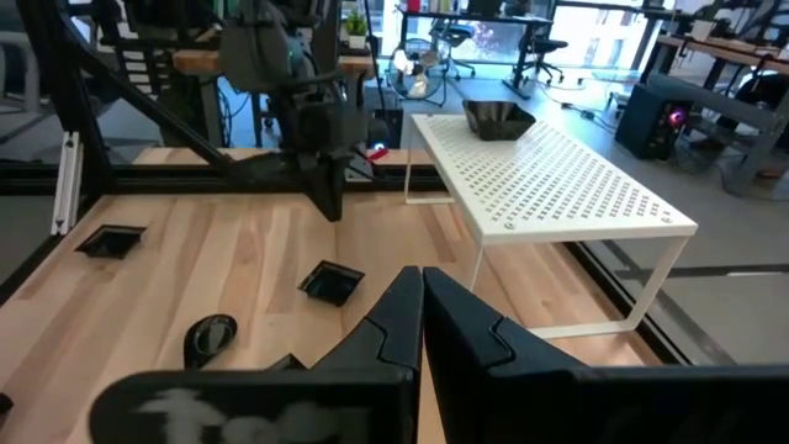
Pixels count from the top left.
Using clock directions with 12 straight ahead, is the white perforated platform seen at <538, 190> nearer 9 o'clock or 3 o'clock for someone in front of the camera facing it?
9 o'clock

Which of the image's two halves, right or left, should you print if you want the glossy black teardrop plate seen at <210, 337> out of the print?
right

